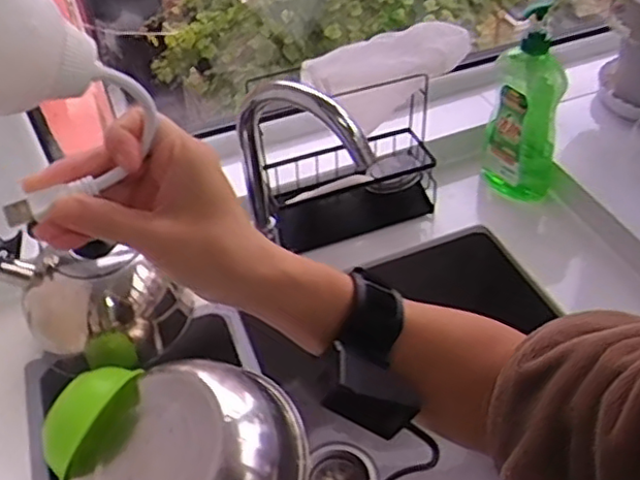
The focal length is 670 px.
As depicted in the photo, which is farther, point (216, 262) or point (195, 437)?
point (195, 437)

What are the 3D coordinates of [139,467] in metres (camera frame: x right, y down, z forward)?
(-0.176, 0.222, 0.650)

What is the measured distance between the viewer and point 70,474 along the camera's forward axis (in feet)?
2.294

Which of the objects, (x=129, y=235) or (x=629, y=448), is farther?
(x=129, y=235)

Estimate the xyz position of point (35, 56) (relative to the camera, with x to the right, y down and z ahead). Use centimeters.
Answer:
(-11.9, -7.7, 28.0)

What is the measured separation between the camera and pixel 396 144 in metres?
0.965

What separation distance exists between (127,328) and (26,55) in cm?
56.3

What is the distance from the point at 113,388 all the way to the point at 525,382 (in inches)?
20.56

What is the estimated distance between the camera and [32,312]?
787 millimetres

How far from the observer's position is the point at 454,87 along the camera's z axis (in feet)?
3.501

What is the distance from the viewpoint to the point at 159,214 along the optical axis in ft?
1.151

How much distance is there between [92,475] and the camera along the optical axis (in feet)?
2.241

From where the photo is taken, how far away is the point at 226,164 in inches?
38.89

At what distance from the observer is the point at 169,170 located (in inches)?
13.73

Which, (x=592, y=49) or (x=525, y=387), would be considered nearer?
(x=525, y=387)

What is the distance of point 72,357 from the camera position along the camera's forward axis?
30.75 inches

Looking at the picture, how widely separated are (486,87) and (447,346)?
709mm

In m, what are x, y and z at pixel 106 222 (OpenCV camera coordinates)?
(-0.108, -0.009, 0.337)

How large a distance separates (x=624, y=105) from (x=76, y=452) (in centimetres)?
84.5

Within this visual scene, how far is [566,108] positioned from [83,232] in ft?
3.068

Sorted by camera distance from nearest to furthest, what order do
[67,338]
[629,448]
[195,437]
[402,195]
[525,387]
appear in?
[629,448] < [525,387] < [195,437] < [67,338] < [402,195]

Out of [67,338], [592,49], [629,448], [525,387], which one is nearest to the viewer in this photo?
[629,448]

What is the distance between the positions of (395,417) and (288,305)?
88mm
